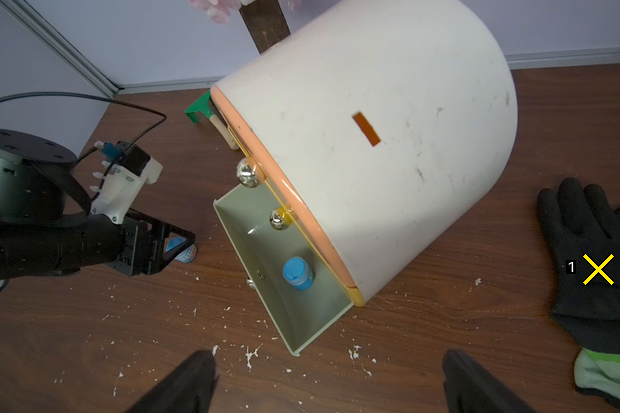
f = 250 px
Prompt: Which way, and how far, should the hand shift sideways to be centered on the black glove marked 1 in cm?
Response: 32.7 centimetres right

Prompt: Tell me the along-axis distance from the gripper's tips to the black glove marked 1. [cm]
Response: 17.8 centimetres

